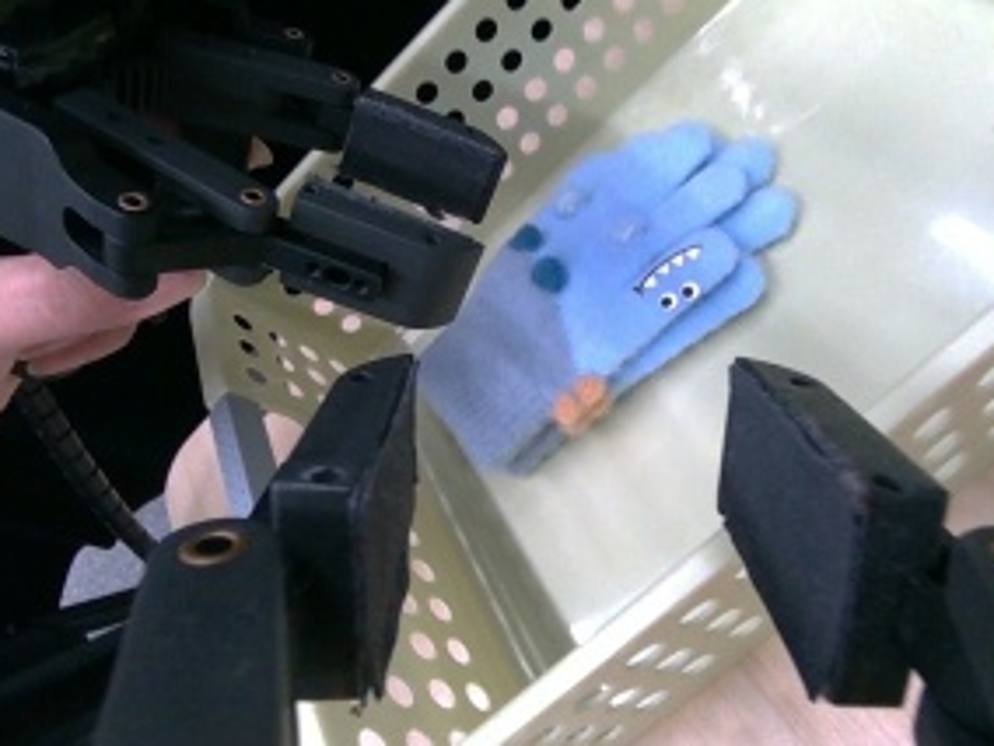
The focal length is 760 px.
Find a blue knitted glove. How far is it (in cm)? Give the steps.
Pixel: (624, 274)
Edges: (434, 408), (770, 155)
Apparent size = √((770 − 434)² + (408 − 155)²) = 421 px
Physical size ≈ 14.1 cm
Distance = focal length × physical size ÷ apparent size = 760 × 14.1 ÷ 421 = 25.5 cm
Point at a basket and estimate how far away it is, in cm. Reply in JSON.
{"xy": [985, 82], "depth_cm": 22.5}
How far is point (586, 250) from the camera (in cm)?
25.9
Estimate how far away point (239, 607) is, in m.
0.063
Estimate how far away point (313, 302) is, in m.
0.310
